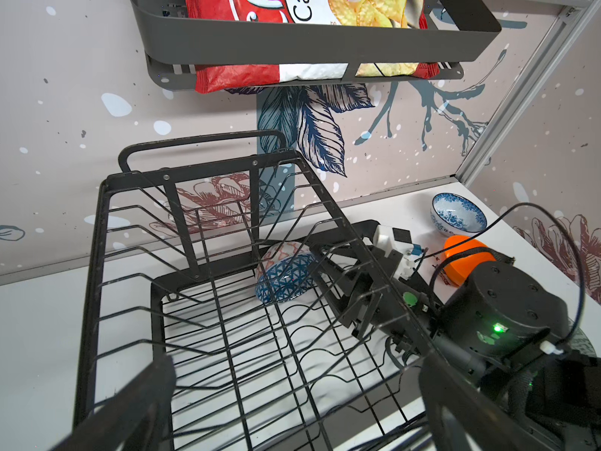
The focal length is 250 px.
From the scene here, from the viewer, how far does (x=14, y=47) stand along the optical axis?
0.879 ft

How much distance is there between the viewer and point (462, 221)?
61.6cm

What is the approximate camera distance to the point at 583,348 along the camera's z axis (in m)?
0.415

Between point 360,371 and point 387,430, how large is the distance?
72 mm

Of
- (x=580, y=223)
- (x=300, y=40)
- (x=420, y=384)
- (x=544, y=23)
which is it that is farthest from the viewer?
(x=580, y=223)

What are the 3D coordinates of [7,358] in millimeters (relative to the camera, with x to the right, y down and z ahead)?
(-402, 170, 341)

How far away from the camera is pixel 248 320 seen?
1.313ft

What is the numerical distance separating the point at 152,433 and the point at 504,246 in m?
0.747

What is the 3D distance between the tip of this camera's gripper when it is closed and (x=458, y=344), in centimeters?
20.4

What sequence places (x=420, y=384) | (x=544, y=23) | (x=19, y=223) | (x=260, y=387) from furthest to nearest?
(x=544, y=23) > (x=19, y=223) > (x=260, y=387) > (x=420, y=384)

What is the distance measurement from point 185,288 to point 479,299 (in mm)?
393

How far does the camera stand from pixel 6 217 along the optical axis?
377mm

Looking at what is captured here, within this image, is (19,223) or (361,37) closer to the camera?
(361,37)

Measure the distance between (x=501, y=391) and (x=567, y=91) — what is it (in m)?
0.673

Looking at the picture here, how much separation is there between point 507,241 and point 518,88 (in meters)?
0.351

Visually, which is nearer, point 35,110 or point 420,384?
point 420,384

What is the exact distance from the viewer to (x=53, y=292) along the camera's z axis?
403mm

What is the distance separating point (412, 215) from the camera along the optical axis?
640 millimetres

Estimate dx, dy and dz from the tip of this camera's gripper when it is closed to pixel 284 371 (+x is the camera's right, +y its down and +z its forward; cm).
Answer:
(-2.1, 14.3, 26.4)

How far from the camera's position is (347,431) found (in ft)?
1.078

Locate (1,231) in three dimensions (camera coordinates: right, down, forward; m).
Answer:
(-0.470, 0.008, 0.386)

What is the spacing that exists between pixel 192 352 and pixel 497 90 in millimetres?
839

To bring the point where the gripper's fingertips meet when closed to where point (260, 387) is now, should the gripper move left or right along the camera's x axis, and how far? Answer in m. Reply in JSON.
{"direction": "left", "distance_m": 0.053}

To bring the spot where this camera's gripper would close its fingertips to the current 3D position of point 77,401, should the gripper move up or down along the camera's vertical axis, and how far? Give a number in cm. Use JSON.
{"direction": "down", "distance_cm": 3.8}

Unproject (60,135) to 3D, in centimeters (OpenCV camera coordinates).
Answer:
(-33.1, -11.7, 33.8)

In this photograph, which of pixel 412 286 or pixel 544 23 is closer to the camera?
pixel 412 286

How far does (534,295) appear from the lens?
206 mm
